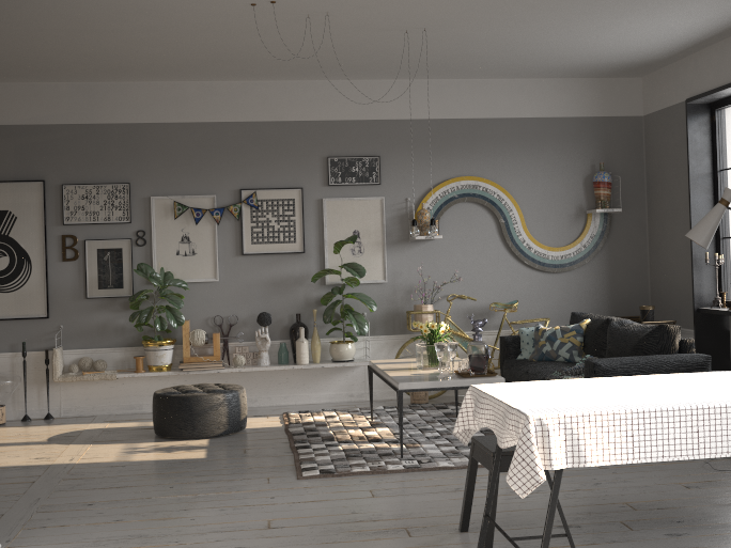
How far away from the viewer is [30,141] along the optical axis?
8.44m

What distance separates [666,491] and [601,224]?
432cm

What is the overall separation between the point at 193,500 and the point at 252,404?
3358mm

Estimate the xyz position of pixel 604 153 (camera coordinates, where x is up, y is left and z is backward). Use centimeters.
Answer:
(117, -232, -914)

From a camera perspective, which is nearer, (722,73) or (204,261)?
(722,73)

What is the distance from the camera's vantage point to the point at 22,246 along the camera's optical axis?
842 cm

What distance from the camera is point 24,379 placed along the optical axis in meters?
8.33

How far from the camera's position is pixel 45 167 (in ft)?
27.8

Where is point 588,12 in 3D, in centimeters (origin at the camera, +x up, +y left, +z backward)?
(184, -156, -658)

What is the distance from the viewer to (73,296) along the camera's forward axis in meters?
8.51

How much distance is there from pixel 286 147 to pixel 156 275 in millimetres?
1702

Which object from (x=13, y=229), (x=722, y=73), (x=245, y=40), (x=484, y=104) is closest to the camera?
(x=245, y=40)

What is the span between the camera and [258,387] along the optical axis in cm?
873

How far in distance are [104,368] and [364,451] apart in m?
3.06

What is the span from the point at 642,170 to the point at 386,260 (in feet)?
8.81

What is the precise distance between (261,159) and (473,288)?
234 centimetres

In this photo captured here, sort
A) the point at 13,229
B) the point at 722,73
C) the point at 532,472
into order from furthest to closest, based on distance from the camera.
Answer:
the point at 13,229 > the point at 722,73 > the point at 532,472

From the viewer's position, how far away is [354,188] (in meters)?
8.82

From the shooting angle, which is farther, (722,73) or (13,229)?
(13,229)

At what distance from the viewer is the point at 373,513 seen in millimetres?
4944

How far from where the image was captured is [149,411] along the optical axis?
8.58 meters

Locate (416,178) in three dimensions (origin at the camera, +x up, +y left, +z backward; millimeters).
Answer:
(898, -479, -8895)

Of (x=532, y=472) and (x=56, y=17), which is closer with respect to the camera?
(x=532, y=472)
